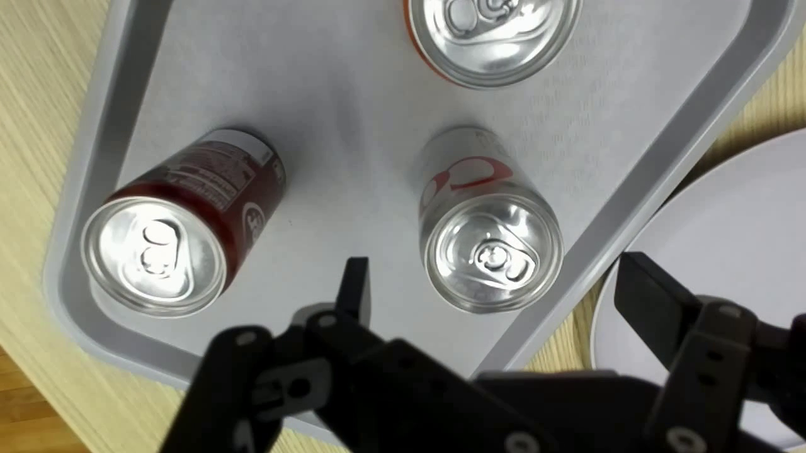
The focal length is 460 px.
In the real world, how wide is the silver can seen at x=491, y=238?
A) 0.163 m
B) 0.091 m
C) 0.050 m
D) 0.028 m

C)

For the pale round plate and the silver can seen at x=491, y=238, which is farther from the camera?
A) the pale round plate
B) the silver can

A)

From the camera, how far is the grey tray?
A) 0.249 m
B) 0.150 m

A)

